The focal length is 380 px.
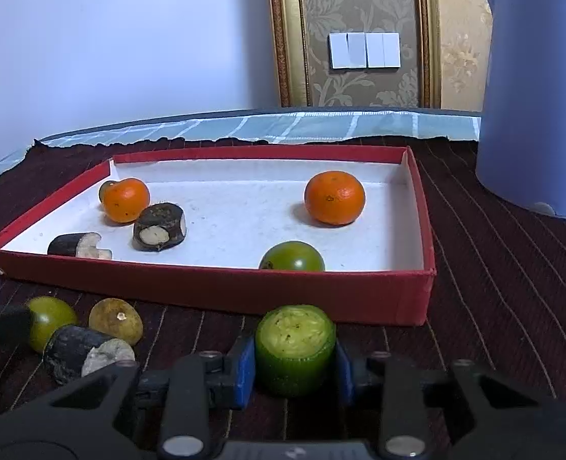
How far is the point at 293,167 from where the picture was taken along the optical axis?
0.346 meters

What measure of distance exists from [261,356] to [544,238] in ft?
0.752

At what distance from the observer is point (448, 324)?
0.574ft

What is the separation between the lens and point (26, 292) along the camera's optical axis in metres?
0.238

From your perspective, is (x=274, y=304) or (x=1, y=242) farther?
(x=1, y=242)

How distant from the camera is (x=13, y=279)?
0.256m

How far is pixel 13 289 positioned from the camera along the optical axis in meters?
0.244

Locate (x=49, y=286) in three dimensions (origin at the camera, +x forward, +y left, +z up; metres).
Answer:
(0.242, 0.174, -0.040)

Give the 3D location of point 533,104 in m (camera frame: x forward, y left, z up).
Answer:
(0.245, -0.200, 0.104)

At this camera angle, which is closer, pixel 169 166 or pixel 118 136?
pixel 169 166

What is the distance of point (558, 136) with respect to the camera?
0.237 m

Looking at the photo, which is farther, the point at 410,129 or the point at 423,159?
the point at 410,129

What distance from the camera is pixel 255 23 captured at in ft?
2.893

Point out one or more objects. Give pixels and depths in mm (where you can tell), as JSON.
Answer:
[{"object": "blue electric kettle", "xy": [561, 91], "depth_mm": 223}, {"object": "yellowish fruit", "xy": [116, 320], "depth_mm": 178}, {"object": "dark striped cloth", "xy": [535, 304], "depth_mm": 175}, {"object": "green fruit", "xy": [50, 320]}, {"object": "light blue checked cloth", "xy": [256, 124], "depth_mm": 583}, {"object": "red box", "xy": [225, 292], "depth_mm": 189}]

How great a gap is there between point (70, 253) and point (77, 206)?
14.7 cm

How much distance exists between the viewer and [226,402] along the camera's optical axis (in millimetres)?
98

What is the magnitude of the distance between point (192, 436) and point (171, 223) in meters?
0.215

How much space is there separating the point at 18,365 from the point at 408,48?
0.966m
